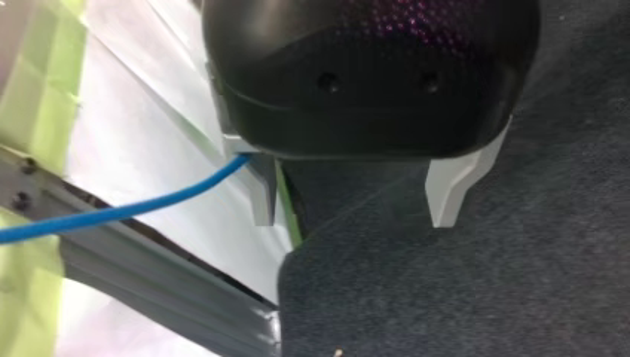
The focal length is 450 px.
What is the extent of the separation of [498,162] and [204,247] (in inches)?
13.01

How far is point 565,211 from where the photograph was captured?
43.9 centimetres

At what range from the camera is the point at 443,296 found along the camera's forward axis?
0.453 metres

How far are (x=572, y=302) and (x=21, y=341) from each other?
1.343 ft

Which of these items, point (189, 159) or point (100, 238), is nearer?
point (100, 238)

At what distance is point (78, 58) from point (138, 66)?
4.53 inches

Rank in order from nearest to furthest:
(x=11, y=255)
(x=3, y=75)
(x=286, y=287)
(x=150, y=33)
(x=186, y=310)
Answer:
(x=11, y=255)
(x=3, y=75)
(x=186, y=310)
(x=286, y=287)
(x=150, y=33)

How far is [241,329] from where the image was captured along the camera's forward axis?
438 mm

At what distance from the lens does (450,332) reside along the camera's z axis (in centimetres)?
43.3

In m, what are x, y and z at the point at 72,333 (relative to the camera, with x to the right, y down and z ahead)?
(-0.136, 0.077, 0.249)

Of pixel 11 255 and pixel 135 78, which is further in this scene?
pixel 135 78

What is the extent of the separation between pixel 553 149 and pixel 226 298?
371 mm

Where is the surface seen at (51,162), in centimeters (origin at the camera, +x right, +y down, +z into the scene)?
(-18.3, -2.0, 30.9)

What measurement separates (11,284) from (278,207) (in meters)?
0.488

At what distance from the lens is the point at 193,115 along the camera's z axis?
0.591m

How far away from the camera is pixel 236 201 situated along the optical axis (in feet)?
1.905

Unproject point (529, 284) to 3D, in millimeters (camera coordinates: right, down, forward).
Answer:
(195, 86, 421)

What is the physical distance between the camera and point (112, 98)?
0.423 metres

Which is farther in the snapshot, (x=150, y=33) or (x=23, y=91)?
(x=150, y=33)

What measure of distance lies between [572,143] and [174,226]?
1.337 ft

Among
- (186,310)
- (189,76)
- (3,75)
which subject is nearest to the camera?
(3,75)

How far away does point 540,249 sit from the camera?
0.432m

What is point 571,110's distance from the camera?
494 mm
